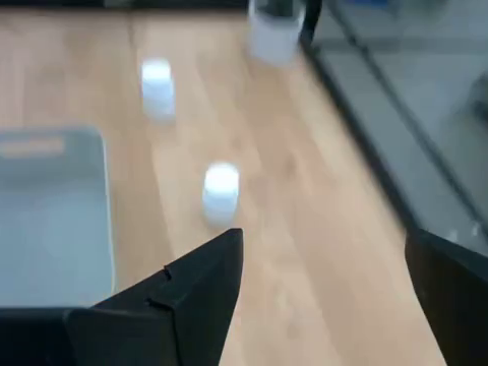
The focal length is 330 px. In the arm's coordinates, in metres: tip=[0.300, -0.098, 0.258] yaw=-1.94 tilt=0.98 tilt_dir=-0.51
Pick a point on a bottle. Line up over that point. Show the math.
Bottle: at (158, 82)
Going straight down, the gripper lands at: (246, 353)
Offset right in the image ≈ -0.140 m
Offset up in the image ≈ 0.292 m
Image right, in the arm's axes = (cos(yaw), sin(yaw)) = (cos(-1.94), sin(-1.94)) = (-0.361, -0.933)
Image up, in the arm's axes = (-sin(yaw), cos(yaw)) = (0.933, -0.361)
Move = offset right · image right + offset up · image up = -0.140 · (-0.361, -0.933) + 0.292 · (0.933, -0.361) = (0.323, 0.025) m
New position = tip + move = (0.300, -0.098) + (0.323, 0.025) = (0.623, -0.073) m
Length of the move = √(0.323² + 0.025²) = 0.324 m
Lined up before moving (within 0.02 m)? 0.324 ≥ 0.02, so no
